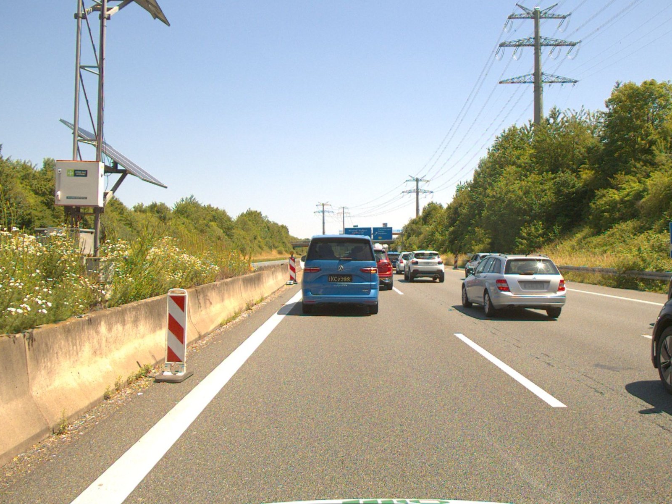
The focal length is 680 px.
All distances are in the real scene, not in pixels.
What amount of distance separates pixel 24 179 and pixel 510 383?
6761 cm

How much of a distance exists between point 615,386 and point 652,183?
3712 centimetres

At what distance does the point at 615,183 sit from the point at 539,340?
4194cm

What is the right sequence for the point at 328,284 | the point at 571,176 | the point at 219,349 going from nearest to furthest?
1. the point at 219,349
2. the point at 328,284
3. the point at 571,176

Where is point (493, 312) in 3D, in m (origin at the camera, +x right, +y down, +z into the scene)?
(3.71, 1.36, 15.83)

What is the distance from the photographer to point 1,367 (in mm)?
5115

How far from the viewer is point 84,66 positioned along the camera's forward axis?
384 inches

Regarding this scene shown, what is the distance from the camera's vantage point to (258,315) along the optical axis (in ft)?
52.9

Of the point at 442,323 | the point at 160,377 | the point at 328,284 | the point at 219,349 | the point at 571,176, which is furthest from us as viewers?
the point at 571,176

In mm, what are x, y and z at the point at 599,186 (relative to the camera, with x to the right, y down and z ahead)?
(20491, -4859, 51912)

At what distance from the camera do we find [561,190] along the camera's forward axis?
5720 cm

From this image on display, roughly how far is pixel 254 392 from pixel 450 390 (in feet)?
7.02

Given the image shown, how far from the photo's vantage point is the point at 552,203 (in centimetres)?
5917

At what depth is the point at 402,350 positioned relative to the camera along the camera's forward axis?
10.6 m

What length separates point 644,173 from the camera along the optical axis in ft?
155

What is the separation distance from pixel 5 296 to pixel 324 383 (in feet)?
11.8

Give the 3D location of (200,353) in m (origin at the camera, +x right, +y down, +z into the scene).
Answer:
(-1.99, 1.42, 10.02)

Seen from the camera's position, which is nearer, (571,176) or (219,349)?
(219,349)

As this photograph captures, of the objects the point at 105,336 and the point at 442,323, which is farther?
the point at 442,323

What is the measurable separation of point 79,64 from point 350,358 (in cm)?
556

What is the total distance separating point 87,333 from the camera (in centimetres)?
692

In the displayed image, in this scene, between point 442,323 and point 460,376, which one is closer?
point 460,376

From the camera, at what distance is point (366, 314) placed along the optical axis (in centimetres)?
1651
